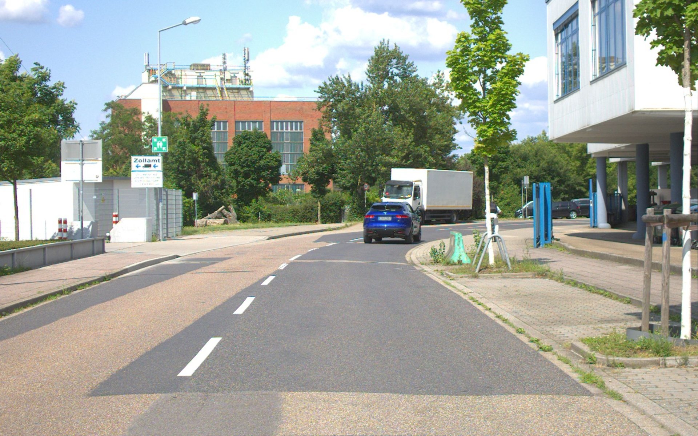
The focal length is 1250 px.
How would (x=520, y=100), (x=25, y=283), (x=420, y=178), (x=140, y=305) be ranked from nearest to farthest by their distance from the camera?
(x=140, y=305), (x=25, y=283), (x=520, y=100), (x=420, y=178)

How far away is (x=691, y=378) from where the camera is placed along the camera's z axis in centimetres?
1059

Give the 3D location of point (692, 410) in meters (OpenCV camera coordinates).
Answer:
(2.52, 1.42, 9.09)

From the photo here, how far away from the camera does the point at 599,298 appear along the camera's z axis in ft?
64.1

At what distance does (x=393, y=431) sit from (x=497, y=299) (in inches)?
477

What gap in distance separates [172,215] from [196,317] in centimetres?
3378

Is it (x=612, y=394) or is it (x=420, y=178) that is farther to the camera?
(x=420, y=178)

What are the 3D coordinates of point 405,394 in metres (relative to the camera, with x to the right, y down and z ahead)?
(0.45, 1.38, 9.55)

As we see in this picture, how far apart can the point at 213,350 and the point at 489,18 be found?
51.1 ft

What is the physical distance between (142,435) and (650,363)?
5.34 meters

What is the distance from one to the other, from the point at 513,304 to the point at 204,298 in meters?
4.77

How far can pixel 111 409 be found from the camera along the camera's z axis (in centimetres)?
879

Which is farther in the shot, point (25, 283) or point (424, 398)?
point (25, 283)

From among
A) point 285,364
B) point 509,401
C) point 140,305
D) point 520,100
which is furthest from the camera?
point 520,100

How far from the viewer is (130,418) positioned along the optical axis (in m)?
8.41

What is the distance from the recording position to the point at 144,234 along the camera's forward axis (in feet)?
159

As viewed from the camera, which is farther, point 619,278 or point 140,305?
point 619,278

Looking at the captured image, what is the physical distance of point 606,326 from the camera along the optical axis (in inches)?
599

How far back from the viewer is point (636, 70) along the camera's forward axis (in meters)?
40.5

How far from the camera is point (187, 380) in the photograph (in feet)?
33.5

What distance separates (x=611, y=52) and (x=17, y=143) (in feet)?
75.0

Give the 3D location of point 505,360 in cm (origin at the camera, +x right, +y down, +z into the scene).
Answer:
(150, 138, 1181)

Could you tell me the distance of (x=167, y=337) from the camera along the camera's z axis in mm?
13793
